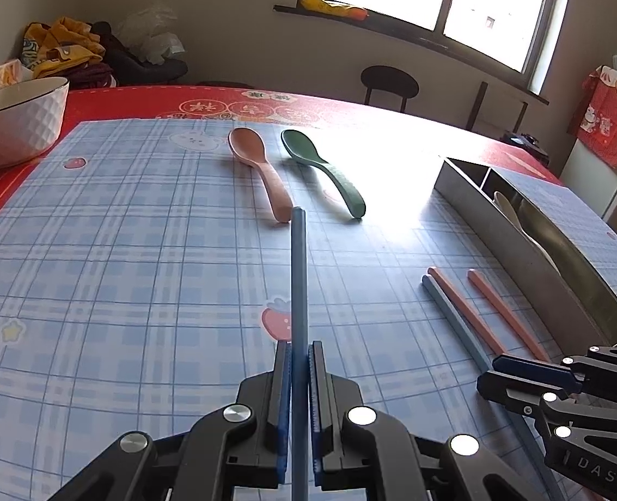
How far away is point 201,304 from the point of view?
0.180 meters

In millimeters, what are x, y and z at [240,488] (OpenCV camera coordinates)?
(-27, 96, 109)

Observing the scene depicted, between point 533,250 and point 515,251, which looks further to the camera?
point 515,251

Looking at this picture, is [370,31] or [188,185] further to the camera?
[370,31]

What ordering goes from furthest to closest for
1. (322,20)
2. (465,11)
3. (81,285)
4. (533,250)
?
(465,11)
(322,20)
(533,250)
(81,285)

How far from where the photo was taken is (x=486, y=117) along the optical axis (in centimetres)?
147.5

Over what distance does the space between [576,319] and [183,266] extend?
0.286 m

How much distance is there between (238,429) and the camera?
7.1 centimetres

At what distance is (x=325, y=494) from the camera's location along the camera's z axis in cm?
11.3

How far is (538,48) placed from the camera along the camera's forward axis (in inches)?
52.56

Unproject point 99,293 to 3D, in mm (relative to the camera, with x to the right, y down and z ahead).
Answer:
(-121, 24, 167)

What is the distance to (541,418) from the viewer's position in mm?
116

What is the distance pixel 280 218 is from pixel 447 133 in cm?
54.2

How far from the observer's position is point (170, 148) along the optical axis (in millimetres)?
323

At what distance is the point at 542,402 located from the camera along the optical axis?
12.1 cm

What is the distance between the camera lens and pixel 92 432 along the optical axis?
0.108 m

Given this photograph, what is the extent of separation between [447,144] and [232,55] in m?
0.942

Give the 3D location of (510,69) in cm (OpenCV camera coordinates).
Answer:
(113.2, -101.5, 142.4)

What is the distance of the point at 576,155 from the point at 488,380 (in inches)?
82.72

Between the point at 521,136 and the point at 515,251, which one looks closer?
the point at 515,251

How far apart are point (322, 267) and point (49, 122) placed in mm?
329

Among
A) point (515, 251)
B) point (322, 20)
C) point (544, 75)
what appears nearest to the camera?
point (515, 251)

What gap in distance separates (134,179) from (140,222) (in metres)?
0.069
